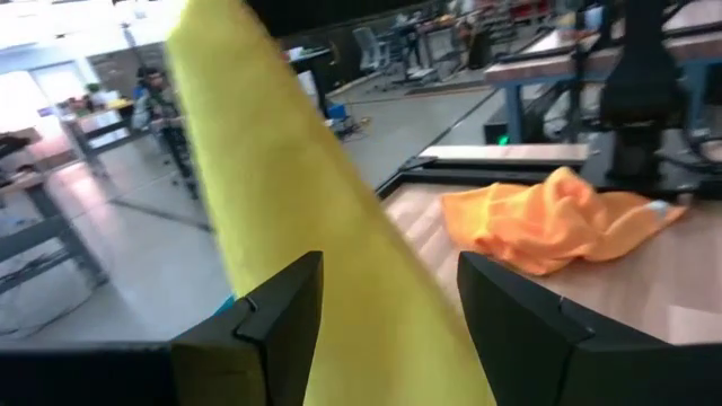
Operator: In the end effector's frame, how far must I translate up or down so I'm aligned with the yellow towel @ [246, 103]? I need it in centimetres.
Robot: Move the gripper 4 centimetres up.
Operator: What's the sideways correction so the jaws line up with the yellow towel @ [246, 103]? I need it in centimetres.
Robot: Should be 5 centimetres to the left.
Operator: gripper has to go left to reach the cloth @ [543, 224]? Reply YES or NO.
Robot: NO
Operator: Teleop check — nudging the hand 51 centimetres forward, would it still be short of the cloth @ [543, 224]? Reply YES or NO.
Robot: NO
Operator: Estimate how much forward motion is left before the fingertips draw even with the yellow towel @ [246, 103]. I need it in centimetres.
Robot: Still 5 centimetres.
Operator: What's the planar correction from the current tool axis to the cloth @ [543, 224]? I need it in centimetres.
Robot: The gripper should go 20 centimetres to the right and 11 centimetres down.
